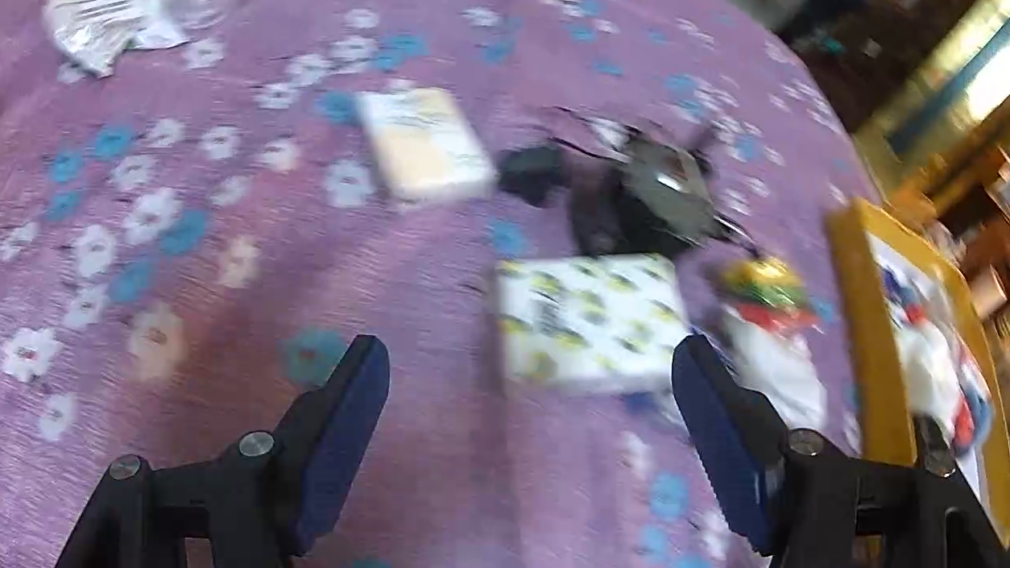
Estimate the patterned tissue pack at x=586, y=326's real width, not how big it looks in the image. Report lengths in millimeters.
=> 76 mm
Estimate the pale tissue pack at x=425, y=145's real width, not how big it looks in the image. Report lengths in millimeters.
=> 54 mm
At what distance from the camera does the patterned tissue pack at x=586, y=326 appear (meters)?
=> 0.185 m
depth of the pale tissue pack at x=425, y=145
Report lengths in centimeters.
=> 22.3 cm
